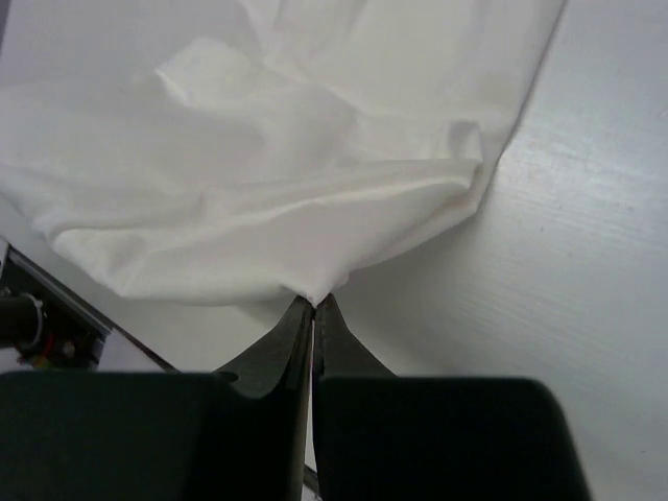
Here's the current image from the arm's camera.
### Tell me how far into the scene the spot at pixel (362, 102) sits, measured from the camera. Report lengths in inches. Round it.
About 13 inches.

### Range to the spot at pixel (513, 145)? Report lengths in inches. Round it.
11 inches, roughly.

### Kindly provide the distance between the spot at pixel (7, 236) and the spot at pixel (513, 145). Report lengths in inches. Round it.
I get 25 inches.

